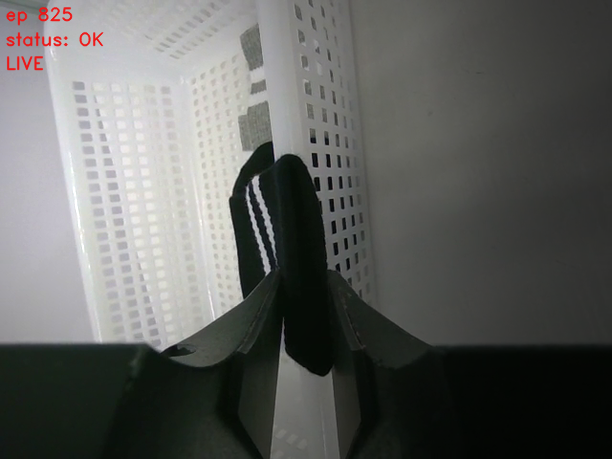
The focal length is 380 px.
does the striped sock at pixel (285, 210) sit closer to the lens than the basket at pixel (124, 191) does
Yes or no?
Yes
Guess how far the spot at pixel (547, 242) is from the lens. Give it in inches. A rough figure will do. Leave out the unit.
7
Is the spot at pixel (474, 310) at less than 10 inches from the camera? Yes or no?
Yes
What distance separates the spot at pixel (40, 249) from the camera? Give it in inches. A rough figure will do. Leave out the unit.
19
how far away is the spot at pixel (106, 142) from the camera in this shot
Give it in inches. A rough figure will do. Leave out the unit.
12
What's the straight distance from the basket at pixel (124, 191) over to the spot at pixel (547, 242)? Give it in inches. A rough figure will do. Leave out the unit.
12
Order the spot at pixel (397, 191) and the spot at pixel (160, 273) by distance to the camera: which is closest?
spot at pixel (397, 191)
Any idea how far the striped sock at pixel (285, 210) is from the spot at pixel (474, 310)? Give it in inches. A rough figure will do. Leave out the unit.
5
